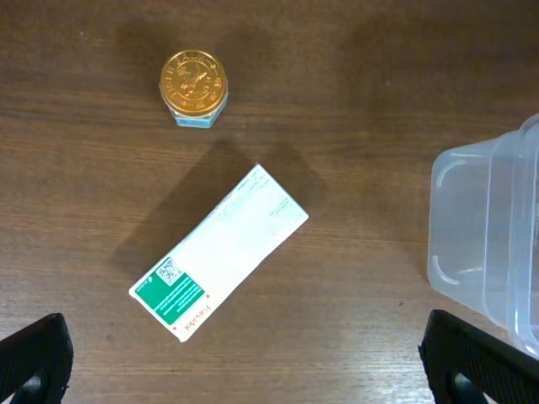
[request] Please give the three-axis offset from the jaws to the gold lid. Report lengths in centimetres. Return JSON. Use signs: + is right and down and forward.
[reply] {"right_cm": -3.4, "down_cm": -4.2, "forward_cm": 15.6}
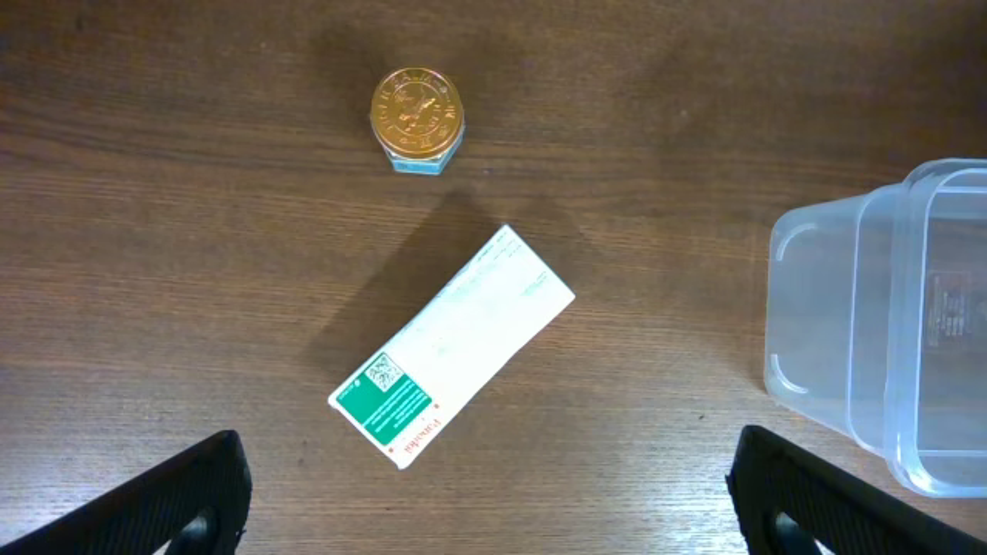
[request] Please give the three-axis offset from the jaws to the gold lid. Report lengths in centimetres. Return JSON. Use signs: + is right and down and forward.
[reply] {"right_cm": -3.4, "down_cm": -4.3, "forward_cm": 15.7}
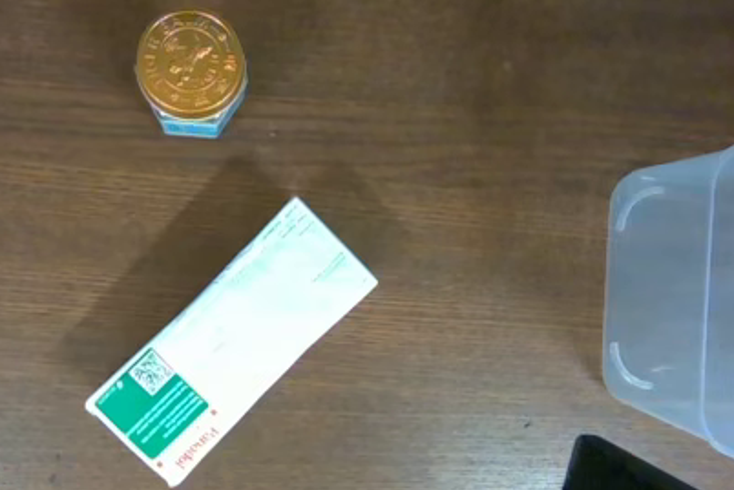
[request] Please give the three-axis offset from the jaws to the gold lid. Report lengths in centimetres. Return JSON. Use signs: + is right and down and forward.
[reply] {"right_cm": -3.4, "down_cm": -4.1, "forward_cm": 15.6}
